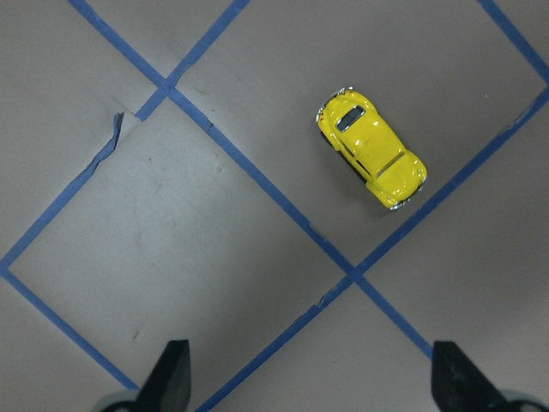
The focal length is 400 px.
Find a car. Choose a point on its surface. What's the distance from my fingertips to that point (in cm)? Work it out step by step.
Where the fingertips would meet: at (307, 350), depth ≈ 16.0 cm
Car: at (393, 173), depth ≈ 33.3 cm
Ahead = object depth − fingertip depth = 33.3 − 16.0 = 17.3 cm
Right of the fingertips ≈ 8.5 cm
Down from the fingertips ≈ -8.6 cm
Distance = √(ahead² + right² + down²) = √(17.3² + 8.5² + (-8.6)²) = 21.1 cm
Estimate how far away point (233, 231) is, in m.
0.374
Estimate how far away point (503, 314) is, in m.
0.384
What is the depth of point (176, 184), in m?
0.367
